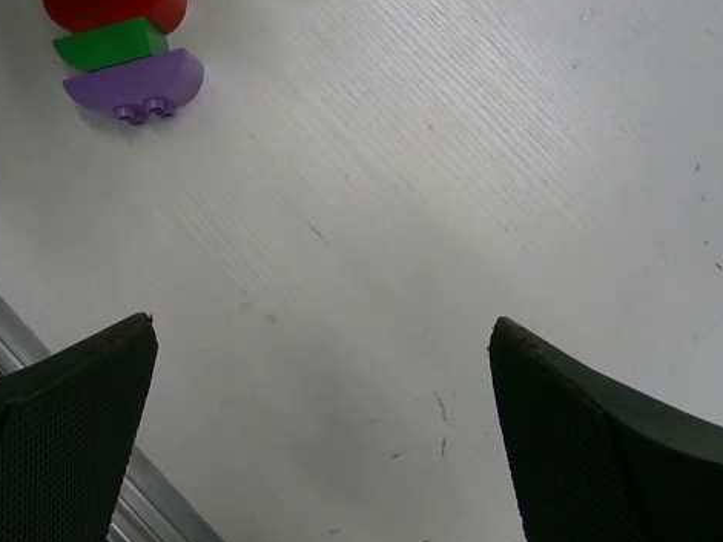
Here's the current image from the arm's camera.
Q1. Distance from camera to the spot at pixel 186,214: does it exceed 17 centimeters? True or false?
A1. true

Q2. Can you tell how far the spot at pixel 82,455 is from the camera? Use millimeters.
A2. Relative to the camera, the spot at pixel 82,455 sits at a depth of 109 millimeters.

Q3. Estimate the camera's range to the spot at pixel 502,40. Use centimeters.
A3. Looking through the camera, the spot at pixel 502,40 is about 31 centimeters away.

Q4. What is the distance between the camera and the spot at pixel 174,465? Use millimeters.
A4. The distance between the lens and the spot at pixel 174,465 is 336 millimeters.

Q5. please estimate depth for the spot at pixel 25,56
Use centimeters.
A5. The z-distance from the camera to the spot at pixel 25,56 is 32 centimeters.

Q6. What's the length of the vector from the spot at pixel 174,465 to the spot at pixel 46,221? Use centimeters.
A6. Taking depth into account, the spot at pixel 174,465 and the spot at pixel 46,221 are 15 centimeters apart.

